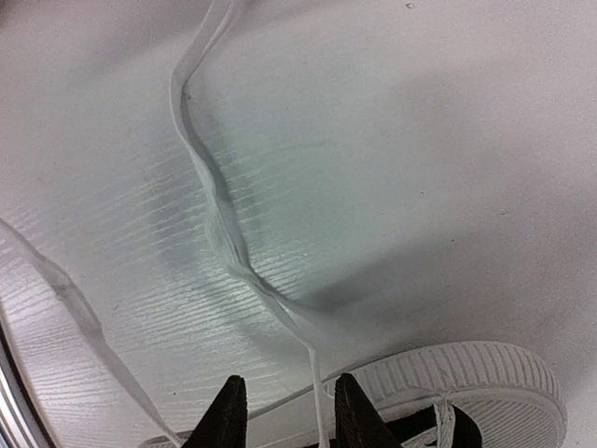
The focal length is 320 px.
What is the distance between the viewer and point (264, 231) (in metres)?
0.14

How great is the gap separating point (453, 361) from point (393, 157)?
88mm

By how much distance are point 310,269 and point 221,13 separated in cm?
13.6

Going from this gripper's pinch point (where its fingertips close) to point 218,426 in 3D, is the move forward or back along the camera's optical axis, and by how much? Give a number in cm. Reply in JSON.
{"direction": "back", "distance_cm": 2.9}

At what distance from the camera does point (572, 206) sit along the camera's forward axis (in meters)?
0.12

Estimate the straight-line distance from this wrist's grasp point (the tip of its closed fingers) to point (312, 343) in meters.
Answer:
0.04

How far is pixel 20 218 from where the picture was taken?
0.16m

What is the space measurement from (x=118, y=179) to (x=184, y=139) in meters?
0.04

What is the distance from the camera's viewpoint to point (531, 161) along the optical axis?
122mm

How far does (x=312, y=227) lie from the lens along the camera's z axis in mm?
136

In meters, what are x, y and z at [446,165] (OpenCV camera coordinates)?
(0.067, -0.026, 0.128)

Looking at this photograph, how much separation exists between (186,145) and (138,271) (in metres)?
0.07

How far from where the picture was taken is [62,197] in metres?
0.16

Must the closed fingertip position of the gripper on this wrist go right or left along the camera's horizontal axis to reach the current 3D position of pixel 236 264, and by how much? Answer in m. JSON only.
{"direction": "left", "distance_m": 0.027}

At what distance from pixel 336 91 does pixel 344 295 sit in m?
0.09

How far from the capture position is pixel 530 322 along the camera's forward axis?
12.3cm

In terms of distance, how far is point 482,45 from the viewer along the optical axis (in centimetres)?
12.3

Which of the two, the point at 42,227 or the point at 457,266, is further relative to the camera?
the point at 42,227

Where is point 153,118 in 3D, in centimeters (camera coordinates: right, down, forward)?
(-7.0, -5.4, 14.6)

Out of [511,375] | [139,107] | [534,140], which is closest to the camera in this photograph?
[511,375]

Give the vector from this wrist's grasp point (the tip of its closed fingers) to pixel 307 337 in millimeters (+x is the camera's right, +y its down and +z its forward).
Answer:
(5, -1, 44)

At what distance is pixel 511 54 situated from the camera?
0.12 meters

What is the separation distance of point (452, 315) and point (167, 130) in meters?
0.16

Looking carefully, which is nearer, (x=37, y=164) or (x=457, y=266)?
(x=457, y=266)

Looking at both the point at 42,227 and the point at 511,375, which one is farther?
the point at 42,227

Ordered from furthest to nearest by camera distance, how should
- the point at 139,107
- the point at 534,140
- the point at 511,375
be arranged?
1. the point at 139,107
2. the point at 534,140
3. the point at 511,375

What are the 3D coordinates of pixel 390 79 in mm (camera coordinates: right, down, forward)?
(44, -65, 130)
